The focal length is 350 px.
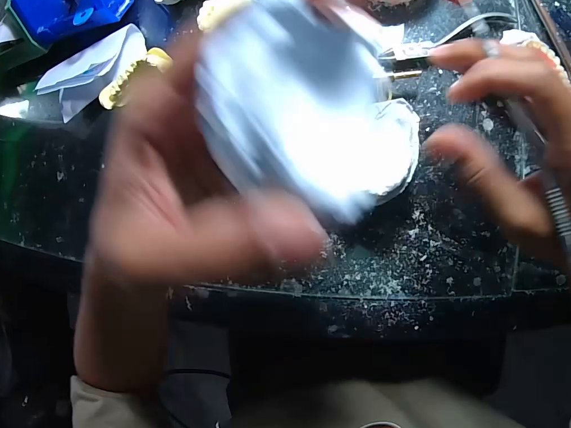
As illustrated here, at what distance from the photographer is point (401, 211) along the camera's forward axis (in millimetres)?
229

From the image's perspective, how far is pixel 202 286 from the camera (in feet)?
0.85

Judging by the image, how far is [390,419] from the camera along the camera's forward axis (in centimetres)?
24.2

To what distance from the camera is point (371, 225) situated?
23.4 cm

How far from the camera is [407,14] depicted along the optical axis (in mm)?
220

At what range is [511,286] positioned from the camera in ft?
0.73

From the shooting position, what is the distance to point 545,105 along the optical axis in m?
0.10

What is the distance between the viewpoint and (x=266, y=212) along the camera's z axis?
84 mm

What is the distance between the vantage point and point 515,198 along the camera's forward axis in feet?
0.42
